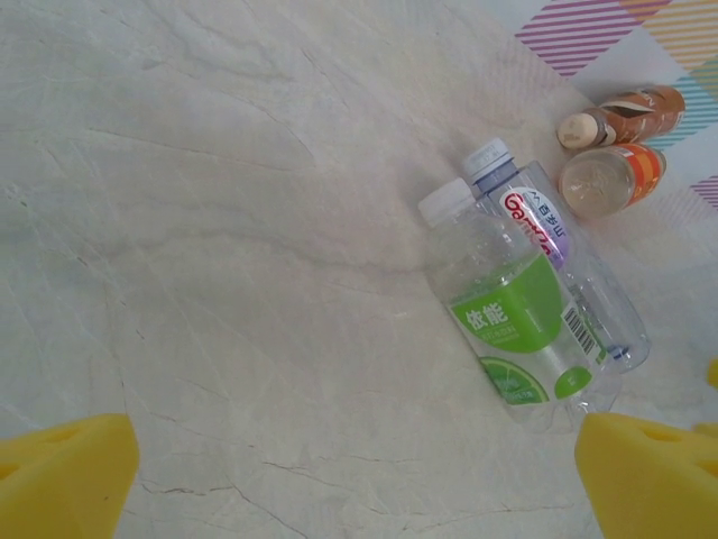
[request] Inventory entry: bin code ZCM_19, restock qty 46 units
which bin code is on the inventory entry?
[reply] ZCM_19
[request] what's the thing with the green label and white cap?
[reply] It's a clear plastic drink bottle.
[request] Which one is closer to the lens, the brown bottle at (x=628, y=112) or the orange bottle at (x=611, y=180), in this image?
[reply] orange bottle
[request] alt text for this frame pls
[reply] Four bottles grouped on a pale marble-patterned surface, with yellow gripper fingers at the bottom corners.
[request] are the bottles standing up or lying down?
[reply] lying down
